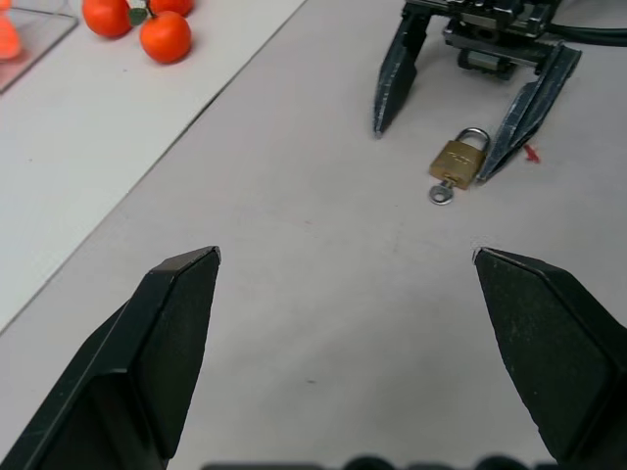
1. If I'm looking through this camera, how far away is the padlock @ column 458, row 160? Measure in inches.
8.3 inches
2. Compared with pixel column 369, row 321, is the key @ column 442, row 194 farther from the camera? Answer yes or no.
yes
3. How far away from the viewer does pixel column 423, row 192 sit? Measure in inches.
8.5 inches
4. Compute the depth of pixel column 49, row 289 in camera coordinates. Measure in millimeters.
230 millimeters
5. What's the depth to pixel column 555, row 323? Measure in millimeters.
71 millimeters
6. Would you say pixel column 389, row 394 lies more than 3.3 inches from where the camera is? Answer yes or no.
yes
